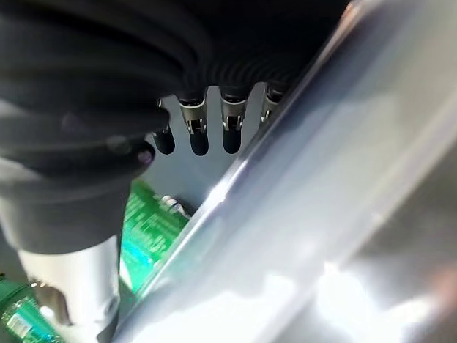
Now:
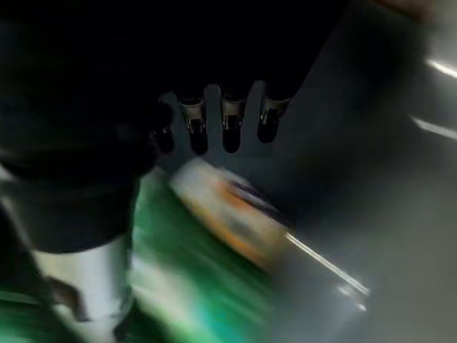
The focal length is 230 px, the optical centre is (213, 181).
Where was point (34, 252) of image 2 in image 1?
on the gripper
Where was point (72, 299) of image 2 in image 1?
on the gripper
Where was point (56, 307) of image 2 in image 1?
on the gripper
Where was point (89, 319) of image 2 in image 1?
on the gripper
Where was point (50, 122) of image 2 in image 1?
on the gripper
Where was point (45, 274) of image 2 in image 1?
on the gripper
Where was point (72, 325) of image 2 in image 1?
on the gripper
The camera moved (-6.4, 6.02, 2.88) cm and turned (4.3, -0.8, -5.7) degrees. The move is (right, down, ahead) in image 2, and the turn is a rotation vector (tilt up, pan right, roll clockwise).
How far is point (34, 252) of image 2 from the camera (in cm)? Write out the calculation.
Match in image 1: it moves with the camera, so can't triangulate
Depth ≈ 5.6 cm
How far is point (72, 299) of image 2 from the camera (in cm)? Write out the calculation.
Match in image 1: it moves with the camera, so can't triangulate
Depth ≈ 6.2 cm
